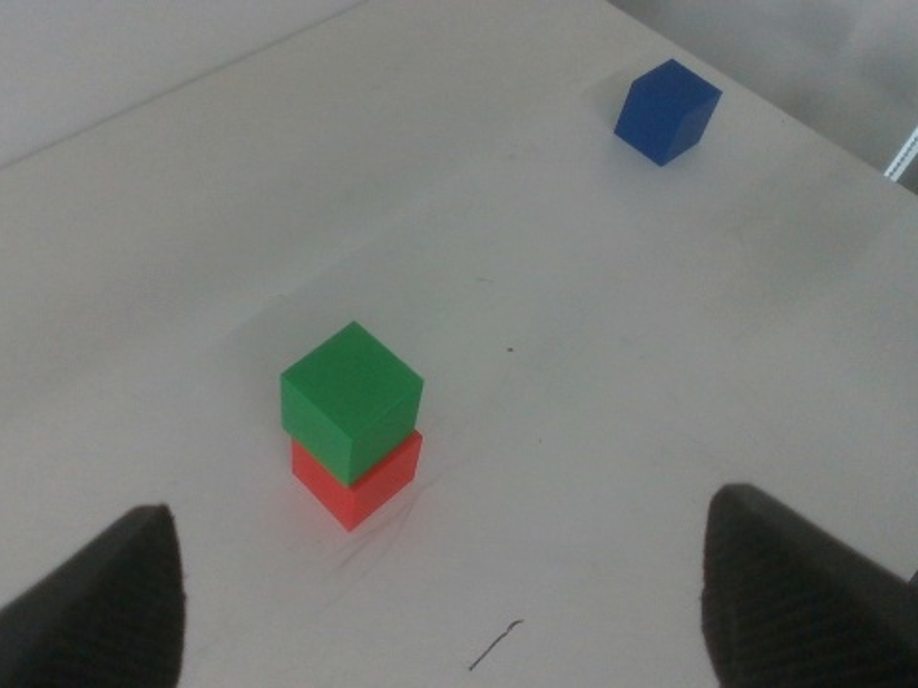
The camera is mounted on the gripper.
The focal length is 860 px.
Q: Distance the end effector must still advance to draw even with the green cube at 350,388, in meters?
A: 0.273 m
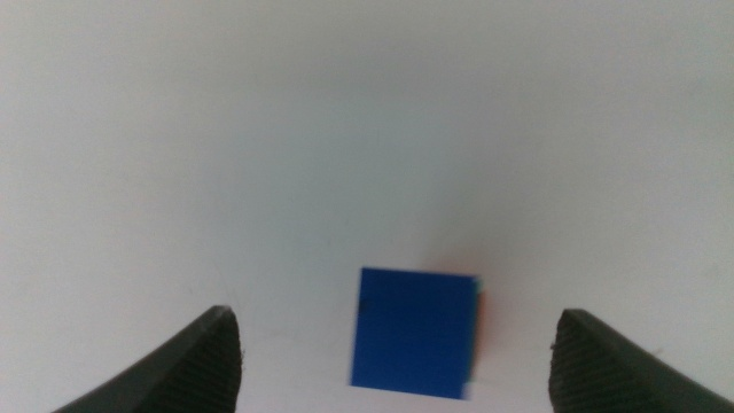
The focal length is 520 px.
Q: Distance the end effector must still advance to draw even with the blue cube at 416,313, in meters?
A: 0.089 m
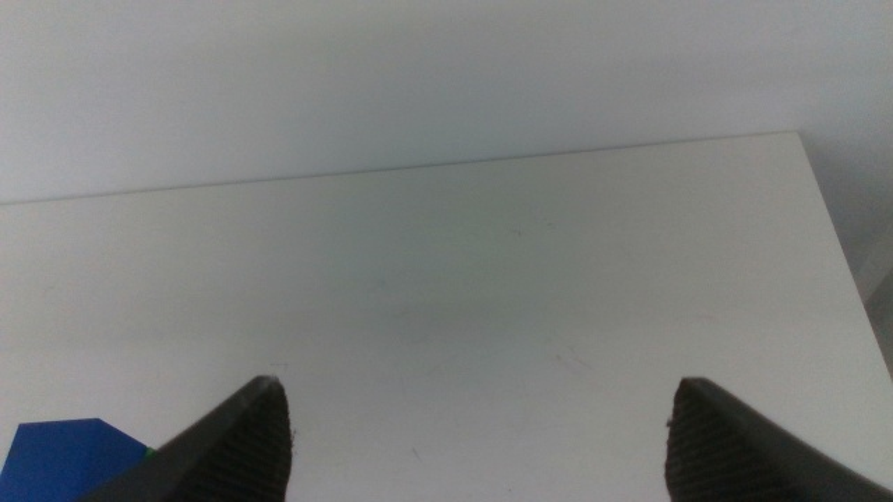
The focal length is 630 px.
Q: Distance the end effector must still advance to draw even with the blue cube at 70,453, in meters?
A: 0.184 m
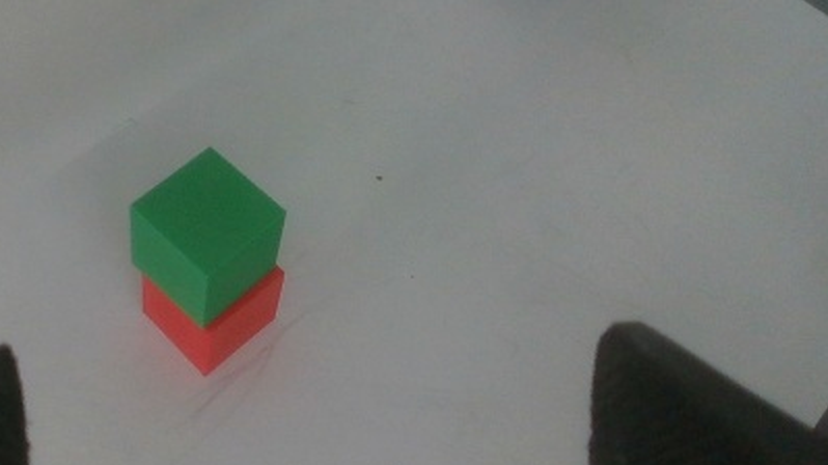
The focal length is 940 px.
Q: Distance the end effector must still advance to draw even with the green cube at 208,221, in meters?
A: 0.272 m
